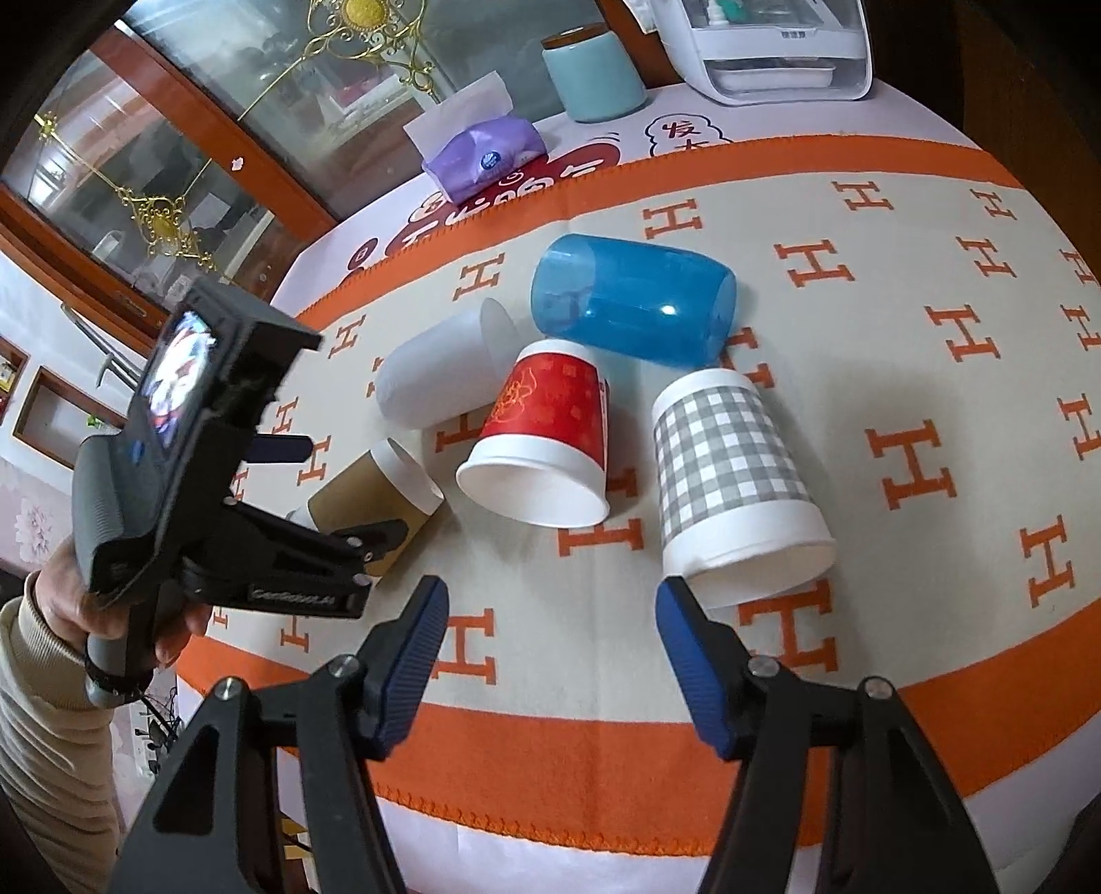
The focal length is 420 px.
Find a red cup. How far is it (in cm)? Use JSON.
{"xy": [543, 440], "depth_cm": 17.2}
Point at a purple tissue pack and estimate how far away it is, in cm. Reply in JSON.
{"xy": [481, 154], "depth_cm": 38.0}
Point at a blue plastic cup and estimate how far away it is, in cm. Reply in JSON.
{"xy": [633, 302], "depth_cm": 19.9}
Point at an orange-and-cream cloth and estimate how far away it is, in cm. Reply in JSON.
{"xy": [895, 344], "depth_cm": 17.6}
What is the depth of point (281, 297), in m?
0.60
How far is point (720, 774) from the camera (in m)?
0.14
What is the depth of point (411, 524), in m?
0.23
